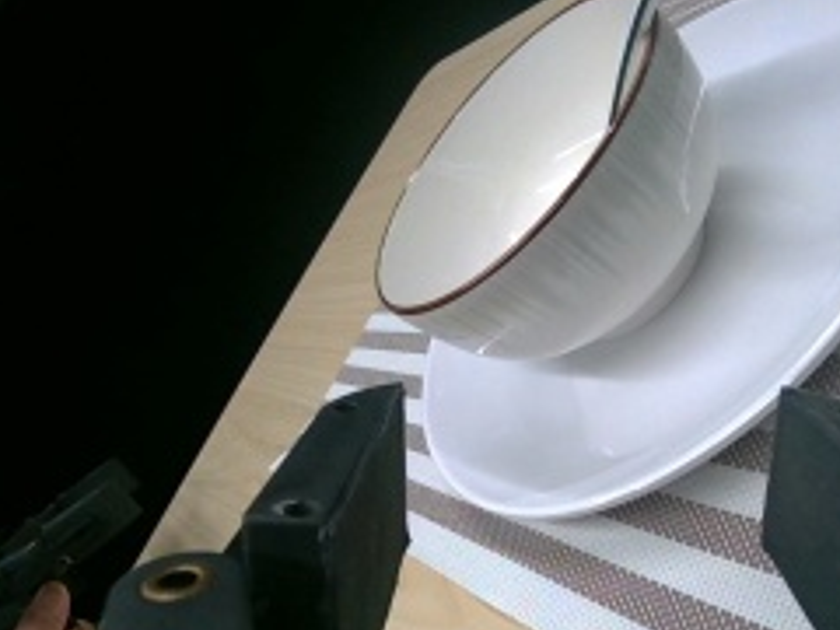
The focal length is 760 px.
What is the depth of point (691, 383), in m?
0.211
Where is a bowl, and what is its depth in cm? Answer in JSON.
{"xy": [544, 229], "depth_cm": 18.0}
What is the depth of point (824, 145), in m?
0.221
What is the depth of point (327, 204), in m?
1.206
